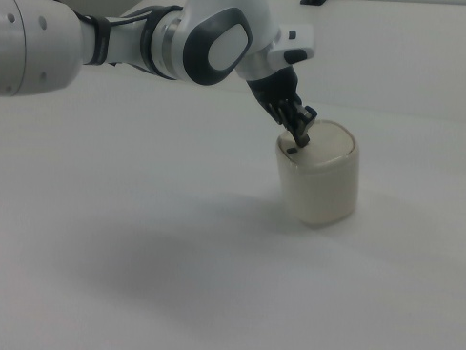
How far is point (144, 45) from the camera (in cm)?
79.7
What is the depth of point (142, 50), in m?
0.80
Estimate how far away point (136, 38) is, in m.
0.80
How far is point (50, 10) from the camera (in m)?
0.60
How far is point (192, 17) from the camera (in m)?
0.75
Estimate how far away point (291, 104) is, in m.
0.89
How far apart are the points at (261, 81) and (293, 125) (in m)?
0.11
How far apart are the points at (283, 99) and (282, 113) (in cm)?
3.5
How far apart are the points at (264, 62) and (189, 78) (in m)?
0.13
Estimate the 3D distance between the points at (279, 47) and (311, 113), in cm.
12.9
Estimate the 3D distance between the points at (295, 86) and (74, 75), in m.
0.37
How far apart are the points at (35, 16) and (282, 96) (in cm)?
41.0
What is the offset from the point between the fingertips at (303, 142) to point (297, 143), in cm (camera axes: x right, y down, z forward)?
-1.1, 0.1, -0.8
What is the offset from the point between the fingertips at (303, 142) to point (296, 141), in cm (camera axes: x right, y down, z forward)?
-1.3, -0.2, -1.1
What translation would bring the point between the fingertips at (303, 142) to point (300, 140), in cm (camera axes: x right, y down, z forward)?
-0.7, -0.4, -1.6
